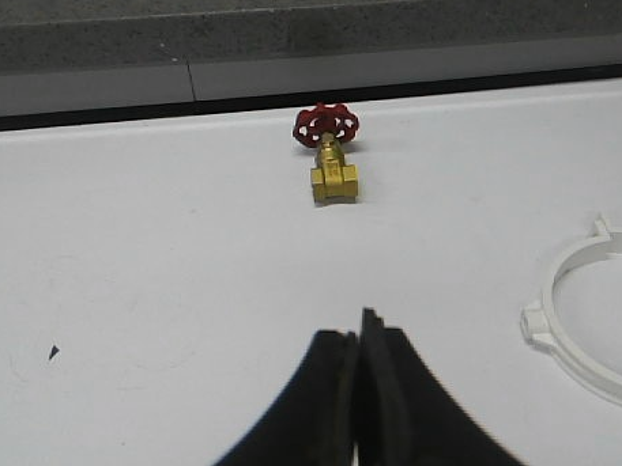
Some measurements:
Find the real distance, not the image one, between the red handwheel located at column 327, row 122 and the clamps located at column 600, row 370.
They're about 266 millimeters apart.

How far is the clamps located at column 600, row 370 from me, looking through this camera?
Approximately 378 millimeters.

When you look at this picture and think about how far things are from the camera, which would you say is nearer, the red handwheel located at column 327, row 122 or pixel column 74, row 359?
It's pixel column 74, row 359.

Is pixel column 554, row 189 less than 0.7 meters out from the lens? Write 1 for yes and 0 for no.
1

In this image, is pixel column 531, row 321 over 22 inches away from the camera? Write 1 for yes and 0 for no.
0

